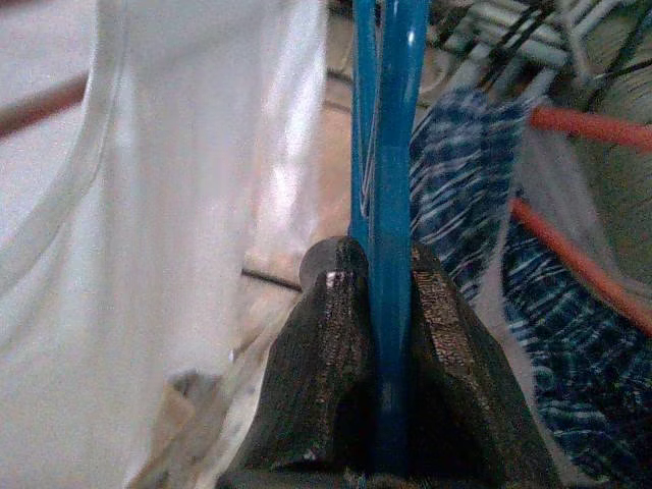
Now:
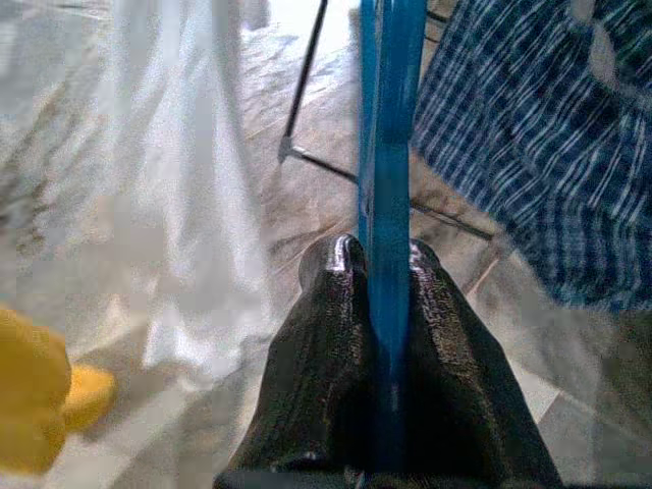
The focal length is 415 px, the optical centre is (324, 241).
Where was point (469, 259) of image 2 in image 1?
hidden
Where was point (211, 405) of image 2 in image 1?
out of view
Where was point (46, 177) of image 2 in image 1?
out of view
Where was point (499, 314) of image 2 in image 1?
hidden
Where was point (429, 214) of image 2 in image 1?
hidden
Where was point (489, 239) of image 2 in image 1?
hidden
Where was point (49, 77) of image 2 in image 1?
out of view
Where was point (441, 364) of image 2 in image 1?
on the gripper
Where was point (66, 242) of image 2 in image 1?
out of view
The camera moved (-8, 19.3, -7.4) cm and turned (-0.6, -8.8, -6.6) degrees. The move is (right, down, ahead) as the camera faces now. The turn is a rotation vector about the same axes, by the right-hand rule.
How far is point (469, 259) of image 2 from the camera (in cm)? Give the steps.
Match in image 1: hidden, so can't triangulate
Estimated depth ≈ 94.4 cm
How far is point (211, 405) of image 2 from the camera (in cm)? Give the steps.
Match in image 1: out of view, so can't triangulate
Estimated depth ≈ 69.3 cm
